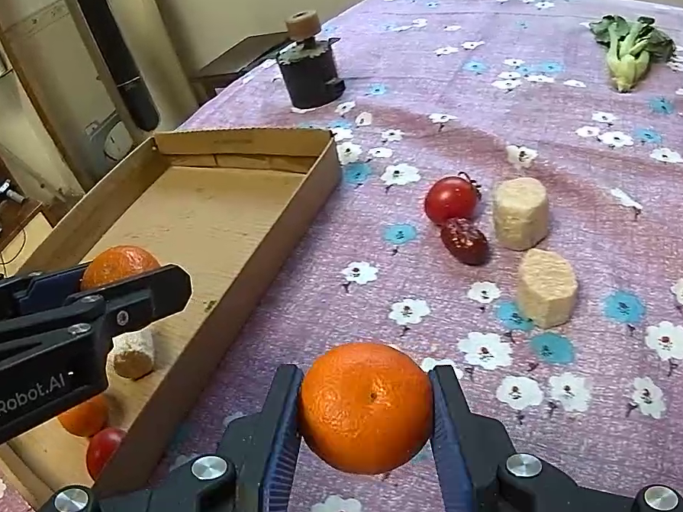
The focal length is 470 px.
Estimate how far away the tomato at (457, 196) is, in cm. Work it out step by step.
True span ≈ 3.5 cm
Edge pixels: (424, 204), (480, 191)
Span in the image = √((480 − 424)² + (204 − 191)²) = 57 px
Distance from the camera = focal length × true span / span in the image = 470 × 3.5 / 57 = 28.9 cm
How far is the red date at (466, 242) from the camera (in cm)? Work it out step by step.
True span ≈ 3.2 cm
Edge pixels: (445, 221), (485, 261)
Span in the image = √((485 − 445)² + (261 − 221)²) = 57 px
Distance from the camera = focal length × true span / span in the image = 470 × 3.2 / 57 = 26.4 cm
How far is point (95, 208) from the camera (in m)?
0.366
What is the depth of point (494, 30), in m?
0.515
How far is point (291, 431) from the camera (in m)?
0.098
